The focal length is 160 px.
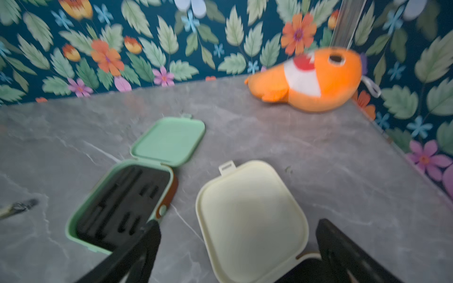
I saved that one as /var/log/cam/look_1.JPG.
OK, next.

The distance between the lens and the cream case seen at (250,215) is 17.4 centimetres.
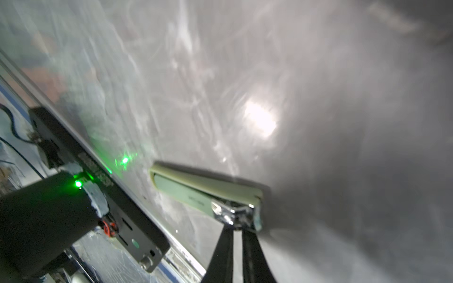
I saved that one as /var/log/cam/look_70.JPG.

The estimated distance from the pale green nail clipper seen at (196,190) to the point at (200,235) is 4.5 centimetres.
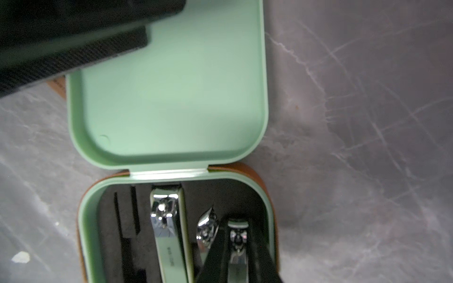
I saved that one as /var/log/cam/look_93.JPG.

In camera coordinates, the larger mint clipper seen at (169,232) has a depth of 9.7 centimetres.
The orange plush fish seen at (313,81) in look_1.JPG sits 24.2 centimetres from the camera.
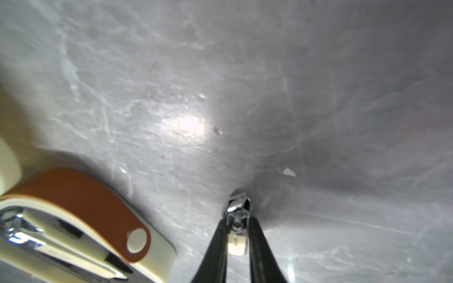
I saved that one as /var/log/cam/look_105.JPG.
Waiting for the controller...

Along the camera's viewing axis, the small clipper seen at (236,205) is 8.2 centimetres out.
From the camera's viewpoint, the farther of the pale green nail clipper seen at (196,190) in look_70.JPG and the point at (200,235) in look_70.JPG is the point at (200,235) in look_70.JPG.
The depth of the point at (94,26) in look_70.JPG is 8.8 centimetres.
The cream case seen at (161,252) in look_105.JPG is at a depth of 10.7 centimetres.
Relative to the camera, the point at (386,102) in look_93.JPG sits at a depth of 9.5 centimetres.
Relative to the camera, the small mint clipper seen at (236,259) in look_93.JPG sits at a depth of 8.9 centimetres.
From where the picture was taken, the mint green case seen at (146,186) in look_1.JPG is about 22.4 centimetres away.
